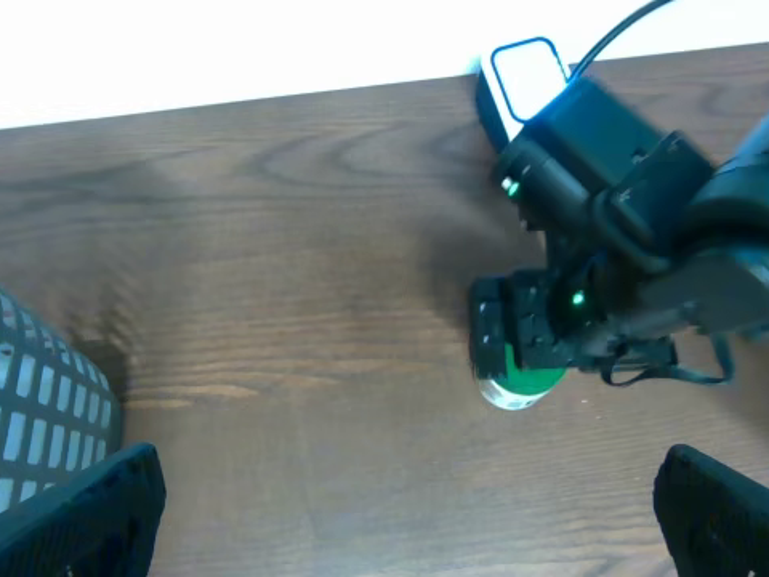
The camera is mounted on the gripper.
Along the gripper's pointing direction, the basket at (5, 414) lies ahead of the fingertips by 15.7 cm.
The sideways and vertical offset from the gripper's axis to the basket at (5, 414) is 22.4 cm to the left and 11.8 cm down.
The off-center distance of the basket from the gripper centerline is 22.4 cm to the left.
